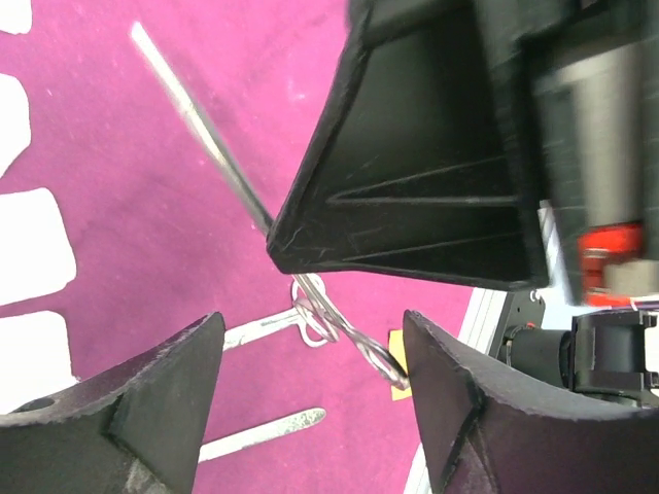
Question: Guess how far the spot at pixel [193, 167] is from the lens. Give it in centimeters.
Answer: 24.6

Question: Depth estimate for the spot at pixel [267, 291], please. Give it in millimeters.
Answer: 269

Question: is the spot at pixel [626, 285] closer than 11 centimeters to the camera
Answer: yes

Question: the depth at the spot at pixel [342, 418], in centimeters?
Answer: 29.5

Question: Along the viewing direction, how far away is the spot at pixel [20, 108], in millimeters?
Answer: 193

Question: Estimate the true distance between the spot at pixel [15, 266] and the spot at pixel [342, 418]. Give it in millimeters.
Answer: 222

